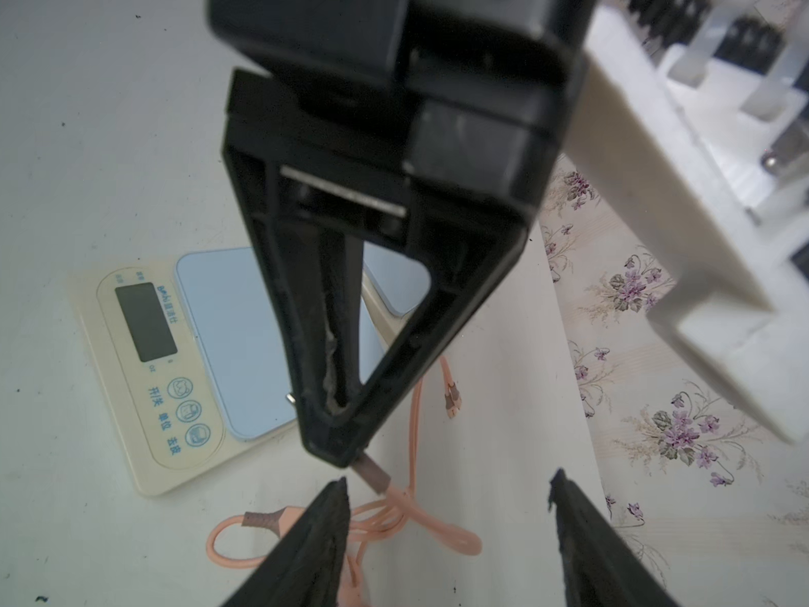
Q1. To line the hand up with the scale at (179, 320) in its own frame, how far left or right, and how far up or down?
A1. left by 17.6 centimetres; down by 2.1 centimetres

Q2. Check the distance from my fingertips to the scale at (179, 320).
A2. 22.1 centimetres

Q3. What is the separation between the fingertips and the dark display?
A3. 23.3 centimetres

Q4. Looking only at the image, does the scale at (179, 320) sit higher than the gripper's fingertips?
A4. yes

